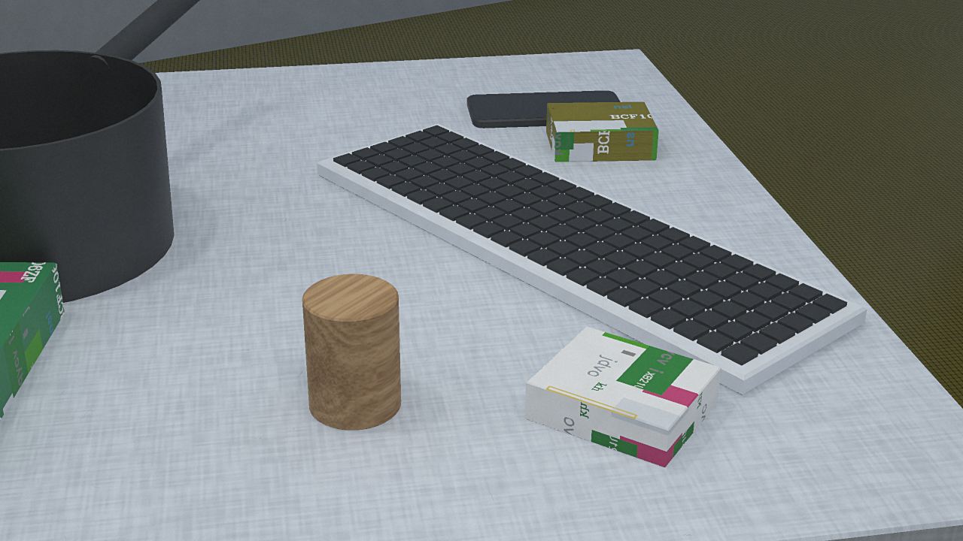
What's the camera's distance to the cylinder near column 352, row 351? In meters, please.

0.715

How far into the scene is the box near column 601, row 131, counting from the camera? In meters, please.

1.078

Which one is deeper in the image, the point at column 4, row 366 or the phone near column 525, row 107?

phone near column 525, row 107

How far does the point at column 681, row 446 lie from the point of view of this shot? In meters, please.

0.729

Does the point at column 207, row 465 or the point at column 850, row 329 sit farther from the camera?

point at column 850, row 329

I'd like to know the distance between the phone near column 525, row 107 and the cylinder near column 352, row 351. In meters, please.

0.517

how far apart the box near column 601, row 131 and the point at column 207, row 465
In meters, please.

0.498

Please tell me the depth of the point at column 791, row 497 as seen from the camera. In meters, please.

0.691

